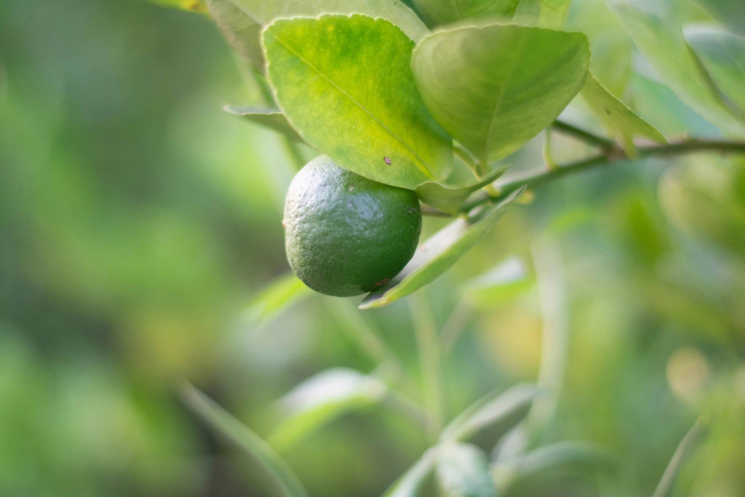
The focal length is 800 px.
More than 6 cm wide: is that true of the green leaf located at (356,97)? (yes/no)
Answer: no
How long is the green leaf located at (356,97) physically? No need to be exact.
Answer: 7 cm
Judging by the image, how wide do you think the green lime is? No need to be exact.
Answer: 4 cm
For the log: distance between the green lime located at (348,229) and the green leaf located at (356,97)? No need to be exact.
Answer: 4 cm
